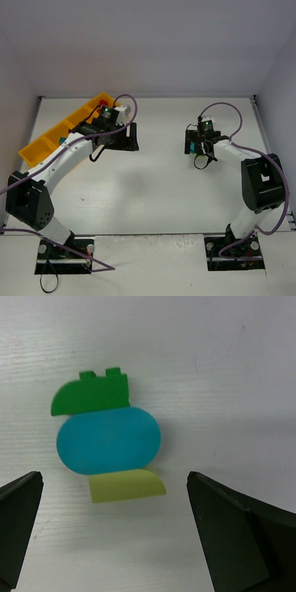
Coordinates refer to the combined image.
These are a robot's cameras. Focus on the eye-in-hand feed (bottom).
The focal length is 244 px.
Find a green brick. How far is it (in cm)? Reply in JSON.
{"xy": [93, 394], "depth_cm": 14.0}
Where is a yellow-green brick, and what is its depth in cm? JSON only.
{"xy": [126, 485], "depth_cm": 15.0}
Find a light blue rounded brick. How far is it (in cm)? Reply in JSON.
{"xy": [108, 440], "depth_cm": 14.4}
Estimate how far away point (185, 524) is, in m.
0.188
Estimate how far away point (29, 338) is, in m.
0.164
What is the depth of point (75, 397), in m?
0.141
